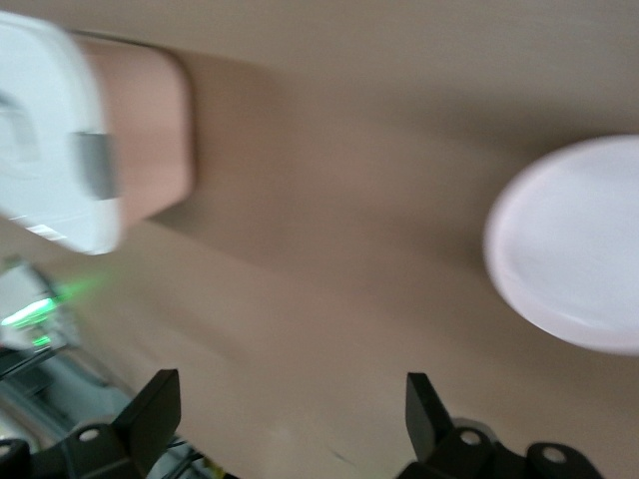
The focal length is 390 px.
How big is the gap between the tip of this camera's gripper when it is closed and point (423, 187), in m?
0.275

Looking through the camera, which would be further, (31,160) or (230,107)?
(230,107)

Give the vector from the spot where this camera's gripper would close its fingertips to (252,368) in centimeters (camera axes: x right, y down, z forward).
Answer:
(-10.6, 15.3, 47.9)

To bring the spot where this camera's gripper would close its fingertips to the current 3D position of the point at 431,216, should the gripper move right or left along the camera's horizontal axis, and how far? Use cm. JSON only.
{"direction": "right", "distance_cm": 12.3}

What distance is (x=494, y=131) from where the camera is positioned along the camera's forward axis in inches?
13.27

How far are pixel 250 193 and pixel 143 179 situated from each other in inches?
5.36

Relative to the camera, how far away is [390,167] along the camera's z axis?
0.397 metres

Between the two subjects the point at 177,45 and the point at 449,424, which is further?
the point at 177,45

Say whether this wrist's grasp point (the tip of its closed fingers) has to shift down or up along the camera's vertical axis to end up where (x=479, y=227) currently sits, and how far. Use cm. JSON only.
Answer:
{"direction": "up", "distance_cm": 7.3}

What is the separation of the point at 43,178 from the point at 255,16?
278mm

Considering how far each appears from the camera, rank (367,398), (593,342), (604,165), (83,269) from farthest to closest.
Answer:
(83,269), (367,398), (593,342), (604,165)

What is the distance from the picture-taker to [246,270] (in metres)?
0.563

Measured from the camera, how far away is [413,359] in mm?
467

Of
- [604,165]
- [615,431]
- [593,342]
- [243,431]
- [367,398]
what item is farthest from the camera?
[243,431]

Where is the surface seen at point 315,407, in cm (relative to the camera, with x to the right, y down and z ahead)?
(-1.1, 25.8, 59.5)

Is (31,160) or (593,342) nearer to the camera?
(593,342)

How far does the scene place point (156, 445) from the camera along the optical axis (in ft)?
0.422

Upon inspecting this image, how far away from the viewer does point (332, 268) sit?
1.580 feet

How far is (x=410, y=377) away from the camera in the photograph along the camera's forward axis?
0.143m

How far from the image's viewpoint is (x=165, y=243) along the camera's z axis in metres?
0.638

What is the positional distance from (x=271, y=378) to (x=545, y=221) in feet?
1.536

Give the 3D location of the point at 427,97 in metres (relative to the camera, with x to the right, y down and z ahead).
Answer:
(0.097, -0.133, 0.355)

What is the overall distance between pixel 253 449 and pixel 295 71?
2.220 ft

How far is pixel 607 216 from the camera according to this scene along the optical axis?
1.036 feet

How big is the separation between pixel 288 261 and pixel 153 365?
1.634ft

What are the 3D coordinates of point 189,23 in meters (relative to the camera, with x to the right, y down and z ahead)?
(-0.158, -0.259, 0.456)

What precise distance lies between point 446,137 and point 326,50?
5.85 inches
